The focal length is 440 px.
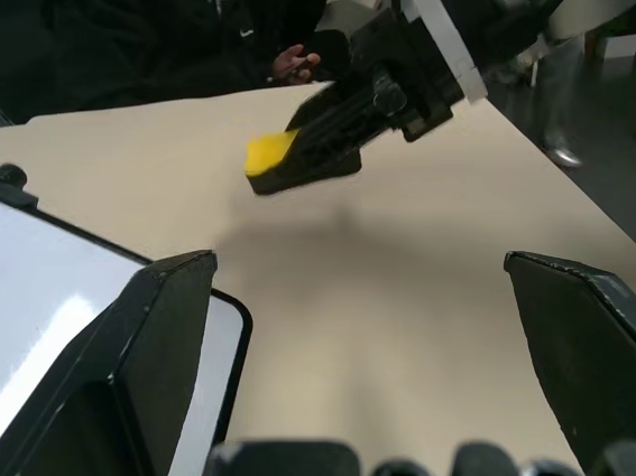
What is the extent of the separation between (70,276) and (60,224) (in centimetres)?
2.7

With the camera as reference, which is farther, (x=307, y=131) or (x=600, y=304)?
(x=307, y=131)

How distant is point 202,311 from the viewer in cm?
9.6

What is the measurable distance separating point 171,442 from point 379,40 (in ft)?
0.58

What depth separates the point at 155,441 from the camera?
68 mm

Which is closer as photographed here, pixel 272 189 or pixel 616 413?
pixel 616 413

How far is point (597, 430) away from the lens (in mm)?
70

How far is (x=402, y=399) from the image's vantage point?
184mm

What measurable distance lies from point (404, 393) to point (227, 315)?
3.20 inches

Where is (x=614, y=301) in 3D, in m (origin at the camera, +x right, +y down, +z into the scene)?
(0.047, 0.010, 0.068)

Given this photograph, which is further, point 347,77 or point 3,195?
point 347,77

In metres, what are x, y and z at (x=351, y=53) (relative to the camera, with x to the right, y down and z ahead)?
(0.016, -0.089, 0.210)

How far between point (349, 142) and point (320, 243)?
7.9cm

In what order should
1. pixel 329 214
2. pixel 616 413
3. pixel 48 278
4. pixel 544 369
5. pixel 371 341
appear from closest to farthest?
pixel 616 413
pixel 544 369
pixel 48 278
pixel 371 341
pixel 329 214

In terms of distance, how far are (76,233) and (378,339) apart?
0.14 meters

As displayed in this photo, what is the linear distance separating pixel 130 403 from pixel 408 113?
0.594 feet

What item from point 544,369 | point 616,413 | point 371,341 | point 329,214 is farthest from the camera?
point 329,214

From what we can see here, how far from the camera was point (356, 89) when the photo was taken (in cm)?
21.1

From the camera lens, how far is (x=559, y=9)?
0.19 metres

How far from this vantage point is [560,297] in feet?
0.26

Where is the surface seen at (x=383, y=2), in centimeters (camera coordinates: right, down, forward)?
(3.0, -11.0, 20.1)

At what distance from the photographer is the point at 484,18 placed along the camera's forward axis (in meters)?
0.19

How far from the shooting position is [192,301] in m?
0.09
